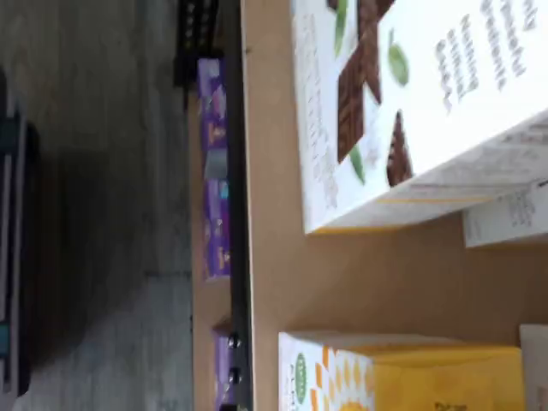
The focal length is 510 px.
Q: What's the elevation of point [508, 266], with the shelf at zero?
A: Around 0.0cm.
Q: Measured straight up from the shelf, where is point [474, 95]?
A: Around 16.3cm.
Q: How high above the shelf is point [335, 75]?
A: Around 7.4cm.
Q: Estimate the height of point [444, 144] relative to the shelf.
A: Around 14.7cm.
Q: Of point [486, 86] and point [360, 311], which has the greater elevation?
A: Point [486, 86].
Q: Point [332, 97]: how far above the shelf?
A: Around 6.9cm.
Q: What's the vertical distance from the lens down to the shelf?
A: Around 26.6cm.
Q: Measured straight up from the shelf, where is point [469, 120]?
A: Around 16.0cm.
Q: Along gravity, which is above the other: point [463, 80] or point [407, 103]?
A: Point [463, 80].
